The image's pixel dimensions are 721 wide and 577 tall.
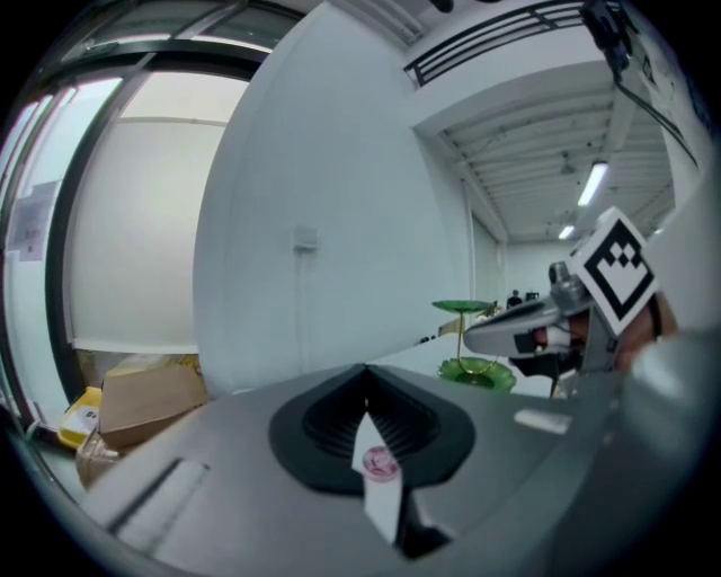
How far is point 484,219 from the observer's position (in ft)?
9.656

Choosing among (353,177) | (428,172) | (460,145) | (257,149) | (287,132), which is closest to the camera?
(257,149)

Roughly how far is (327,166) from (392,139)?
0.666 meters

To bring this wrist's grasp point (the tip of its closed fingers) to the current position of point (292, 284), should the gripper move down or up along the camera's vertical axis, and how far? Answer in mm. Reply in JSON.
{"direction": "up", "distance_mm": 48}

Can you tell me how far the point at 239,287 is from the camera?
0.467 m

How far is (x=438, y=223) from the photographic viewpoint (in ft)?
4.210

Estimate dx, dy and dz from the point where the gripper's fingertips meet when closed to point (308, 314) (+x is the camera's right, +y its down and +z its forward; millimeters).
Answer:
(-210, 68, 506)

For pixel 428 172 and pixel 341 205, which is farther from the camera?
pixel 428 172

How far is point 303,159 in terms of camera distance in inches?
23.17

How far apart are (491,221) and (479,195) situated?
4.346 feet

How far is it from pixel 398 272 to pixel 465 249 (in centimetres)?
129.0

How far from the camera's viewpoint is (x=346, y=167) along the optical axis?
28.48 inches

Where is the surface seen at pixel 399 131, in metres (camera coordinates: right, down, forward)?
(0.284, -1.147, 1.011)

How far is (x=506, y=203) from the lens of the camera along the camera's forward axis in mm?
2569

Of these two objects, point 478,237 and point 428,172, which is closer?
point 428,172

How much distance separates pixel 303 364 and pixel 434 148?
2.090m

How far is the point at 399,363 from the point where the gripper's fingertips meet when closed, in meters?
0.612

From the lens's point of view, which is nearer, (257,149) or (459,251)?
(257,149)

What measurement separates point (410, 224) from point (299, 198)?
705 mm

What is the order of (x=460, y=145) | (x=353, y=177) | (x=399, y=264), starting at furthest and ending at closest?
1. (x=460, y=145)
2. (x=399, y=264)
3. (x=353, y=177)

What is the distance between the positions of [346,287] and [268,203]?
44.6 centimetres

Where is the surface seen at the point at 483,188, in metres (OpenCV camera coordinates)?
(2.020, -1.561, 2.235)

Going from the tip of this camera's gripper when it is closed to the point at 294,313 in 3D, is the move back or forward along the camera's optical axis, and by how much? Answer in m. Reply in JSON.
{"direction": "forward", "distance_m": 0.474}

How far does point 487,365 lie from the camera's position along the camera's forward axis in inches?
18.48

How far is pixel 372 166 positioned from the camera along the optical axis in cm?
82.8

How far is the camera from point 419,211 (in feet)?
3.618

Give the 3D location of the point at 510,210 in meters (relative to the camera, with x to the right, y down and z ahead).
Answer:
(3.207, -1.567, 2.780)
